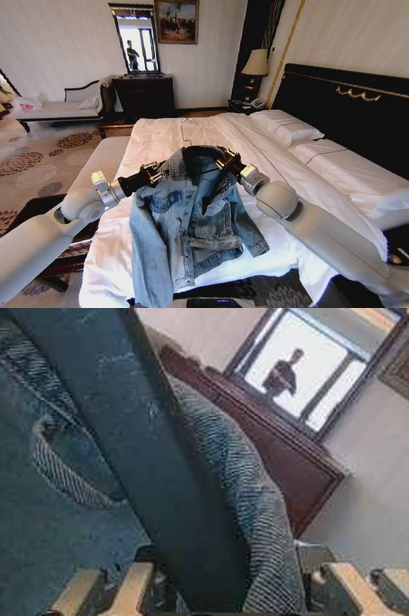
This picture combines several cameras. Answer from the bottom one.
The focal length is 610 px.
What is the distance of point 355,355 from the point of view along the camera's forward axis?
3.45m

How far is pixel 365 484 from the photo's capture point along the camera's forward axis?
3490mm

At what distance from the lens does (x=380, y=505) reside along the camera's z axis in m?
3.47

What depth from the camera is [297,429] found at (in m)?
3.53

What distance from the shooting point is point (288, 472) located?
3.12m

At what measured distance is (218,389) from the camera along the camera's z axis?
3.19 metres

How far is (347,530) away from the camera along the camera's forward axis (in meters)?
3.53

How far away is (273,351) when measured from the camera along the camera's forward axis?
3.58 metres

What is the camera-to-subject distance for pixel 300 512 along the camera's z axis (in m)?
3.08
